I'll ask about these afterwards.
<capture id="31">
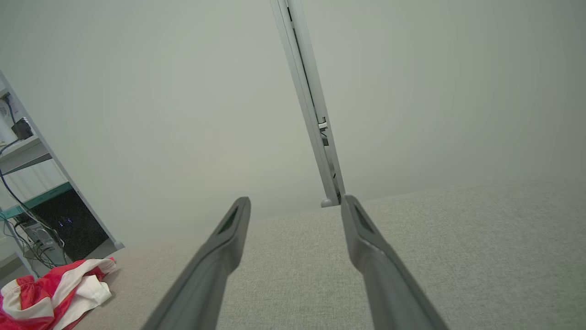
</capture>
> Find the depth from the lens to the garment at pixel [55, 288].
0.359 metres
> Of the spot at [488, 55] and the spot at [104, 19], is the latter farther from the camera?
yes
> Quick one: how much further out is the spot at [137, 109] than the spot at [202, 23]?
0.123 metres
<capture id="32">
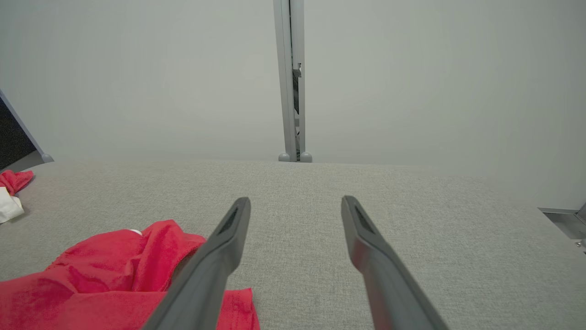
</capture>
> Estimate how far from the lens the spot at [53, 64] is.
0.654 metres
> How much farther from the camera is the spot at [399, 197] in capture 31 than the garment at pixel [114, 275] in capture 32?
0.234 metres
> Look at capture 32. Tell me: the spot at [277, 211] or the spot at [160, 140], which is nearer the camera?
the spot at [277, 211]
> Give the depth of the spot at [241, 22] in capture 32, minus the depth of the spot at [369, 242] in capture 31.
0.472 metres
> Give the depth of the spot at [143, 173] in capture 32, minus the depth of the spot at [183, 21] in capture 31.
-0.177 metres
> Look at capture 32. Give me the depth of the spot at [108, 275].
0.178 metres
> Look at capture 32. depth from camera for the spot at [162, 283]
0.196 metres
